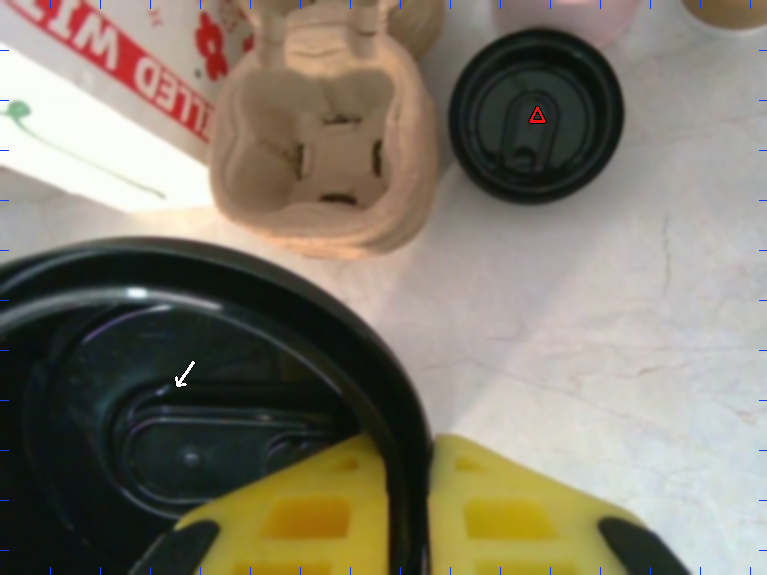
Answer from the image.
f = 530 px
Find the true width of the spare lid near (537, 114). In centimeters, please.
8.9

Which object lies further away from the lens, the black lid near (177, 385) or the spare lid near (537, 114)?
spare lid

